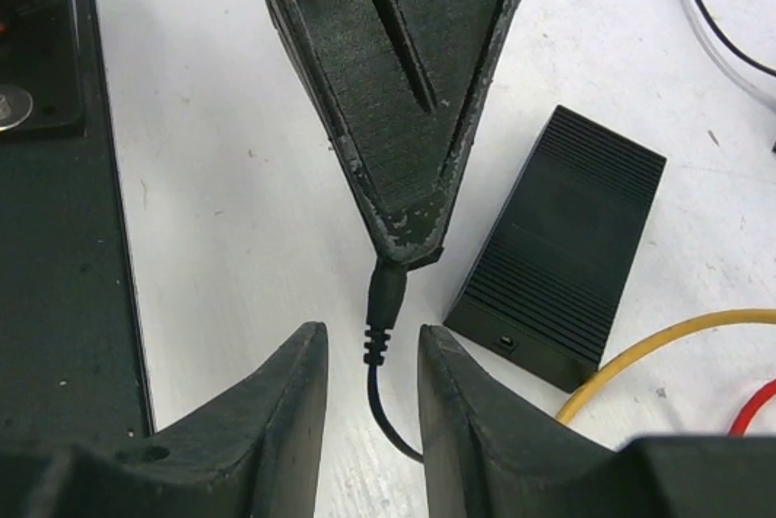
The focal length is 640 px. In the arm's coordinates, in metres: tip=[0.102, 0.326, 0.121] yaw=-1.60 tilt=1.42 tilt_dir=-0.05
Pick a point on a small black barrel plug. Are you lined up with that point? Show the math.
Small black barrel plug: at (387, 296)
Spot straight below the gripper: (369, 345)
Gap right in the image ~ 0.003 m
Gap up in the image ~ 0.010 m
Image right, in the arm's axes = (cos(yaw), sin(yaw)) = (cos(-1.60), sin(-1.60)) = (-0.029, -1.000)
Image up, in the arm's axes = (-sin(yaw), cos(yaw)) = (1.000, -0.029)
Move = gap right * image right + gap up * image up = 0.003 * (-0.029, -1.000) + 0.010 * (1.000, -0.029) = (0.010, -0.003) m
Target = tip + move = (0.102, 0.326) + (0.010, -0.003) = (0.112, 0.323) m
Length of the move = sqrt(0.010**2 + (-0.003)**2) = 0.010 m
Lined up (within 0.02 m)? 0.010 < 0.02, so yes
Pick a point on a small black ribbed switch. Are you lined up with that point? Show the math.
Small black ribbed switch: at (560, 263)
Spot straight below the gripper: (369, 345)
Gap right in the image ~ 0.101 m
Gap up in the image ~ 0.088 m
Image right, in the arm's axes = (cos(yaw), sin(yaw)) = (cos(-1.60), sin(-1.60)) = (-0.029, -1.000)
Image up, in the arm's axes = (-sin(yaw), cos(yaw)) = (1.000, -0.029)
Move = gap right * image right + gap up * image up = 0.101 * (-0.029, -1.000) + 0.088 * (1.000, -0.029) = (0.085, -0.104) m
Target = tip + move = (0.102, 0.326) + (0.085, -0.104) = (0.187, 0.222) m
Length of the move = sqrt(0.085**2 + (-0.104)**2) = 0.134 m
Lined up (within 0.02 m)? 0.134 >= 0.02, so no
